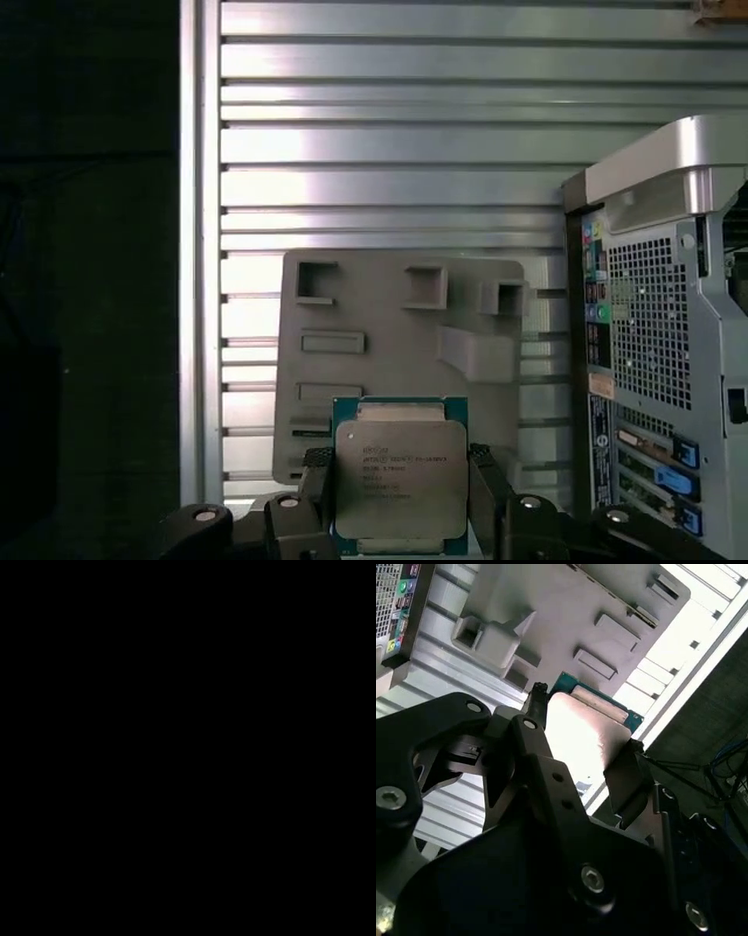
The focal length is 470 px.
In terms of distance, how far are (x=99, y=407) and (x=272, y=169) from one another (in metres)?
1.09

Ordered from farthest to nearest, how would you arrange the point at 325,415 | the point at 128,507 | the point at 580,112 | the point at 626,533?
the point at 128,507 → the point at 580,112 → the point at 325,415 → the point at 626,533

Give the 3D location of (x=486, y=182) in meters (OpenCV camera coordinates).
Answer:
(0.107, -0.095, 0.431)

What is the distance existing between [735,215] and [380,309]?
0.33 meters

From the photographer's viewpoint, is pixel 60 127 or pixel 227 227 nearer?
pixel 227 227

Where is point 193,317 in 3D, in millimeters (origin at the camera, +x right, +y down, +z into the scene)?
(-160, 29, 415)

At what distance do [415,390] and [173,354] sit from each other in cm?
98.5

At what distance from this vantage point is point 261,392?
41.6 centimetres

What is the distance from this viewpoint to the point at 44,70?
121.6 cm

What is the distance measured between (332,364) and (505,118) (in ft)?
0.91

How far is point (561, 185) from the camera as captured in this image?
432 millimetres

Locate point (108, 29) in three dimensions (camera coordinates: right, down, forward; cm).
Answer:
(-70.5, -68.6, 122.6)

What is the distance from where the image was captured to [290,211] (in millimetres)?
425

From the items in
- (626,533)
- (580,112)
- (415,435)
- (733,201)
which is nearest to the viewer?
(626,533)

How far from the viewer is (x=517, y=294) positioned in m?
0.39

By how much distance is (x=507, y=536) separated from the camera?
3.90 inches

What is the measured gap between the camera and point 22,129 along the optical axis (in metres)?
1.21

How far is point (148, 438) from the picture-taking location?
1.21 metres

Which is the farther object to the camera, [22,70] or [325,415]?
[22,70]

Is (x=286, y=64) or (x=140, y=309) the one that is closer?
(x=286, y=64)

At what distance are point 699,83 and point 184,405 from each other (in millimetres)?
572

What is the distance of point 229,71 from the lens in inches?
16.70

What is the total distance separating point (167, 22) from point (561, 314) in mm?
1306
